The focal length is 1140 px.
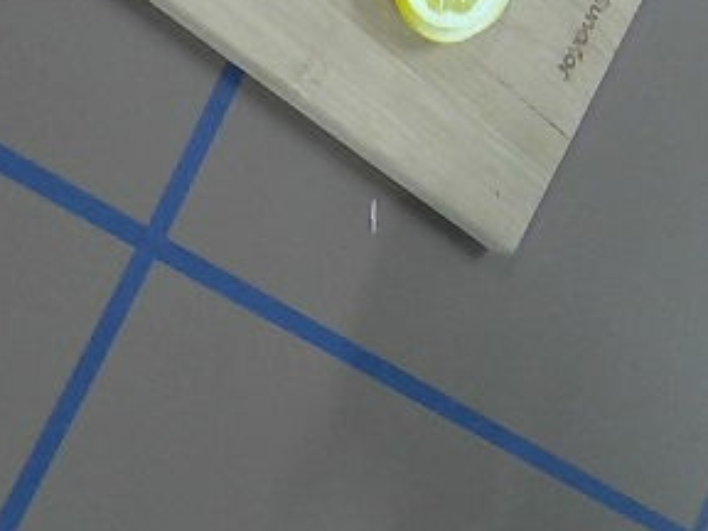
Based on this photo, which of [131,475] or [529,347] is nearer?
[131,475]

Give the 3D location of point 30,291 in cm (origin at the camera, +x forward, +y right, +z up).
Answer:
(44.3, -12.8, -1.1)

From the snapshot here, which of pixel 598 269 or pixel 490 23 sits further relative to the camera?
pixel 598 269

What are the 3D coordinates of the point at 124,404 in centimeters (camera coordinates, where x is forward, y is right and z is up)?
(47.5, -9.6, -5.8)

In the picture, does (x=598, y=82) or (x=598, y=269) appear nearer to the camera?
(x=598, y=82)

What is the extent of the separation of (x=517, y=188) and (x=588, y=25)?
87 mm

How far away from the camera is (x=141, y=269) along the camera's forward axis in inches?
18.47

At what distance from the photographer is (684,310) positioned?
661 millimetres

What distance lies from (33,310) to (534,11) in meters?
0.271

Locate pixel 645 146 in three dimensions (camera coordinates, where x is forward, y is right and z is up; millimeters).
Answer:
(622, 152, 63)

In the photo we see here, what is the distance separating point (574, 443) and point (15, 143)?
0.345 metres

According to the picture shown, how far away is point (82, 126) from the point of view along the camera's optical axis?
0.443 meters

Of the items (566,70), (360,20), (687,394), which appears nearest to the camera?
(360,20)

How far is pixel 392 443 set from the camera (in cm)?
56.0

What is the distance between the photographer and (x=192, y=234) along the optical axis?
0.480m

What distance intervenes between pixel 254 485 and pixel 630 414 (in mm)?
233

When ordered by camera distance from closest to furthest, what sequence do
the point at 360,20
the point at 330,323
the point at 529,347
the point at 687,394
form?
the point at 360,20 < the point at 330,323 < the point at 529,347 < the point at 687,394

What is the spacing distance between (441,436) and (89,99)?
0.811ft

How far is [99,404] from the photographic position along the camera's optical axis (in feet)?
1.537

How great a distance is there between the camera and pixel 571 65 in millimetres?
563

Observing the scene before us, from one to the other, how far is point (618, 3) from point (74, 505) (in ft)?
1.147

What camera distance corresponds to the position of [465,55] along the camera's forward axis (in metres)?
0.526

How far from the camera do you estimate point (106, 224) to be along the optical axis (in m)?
0.457
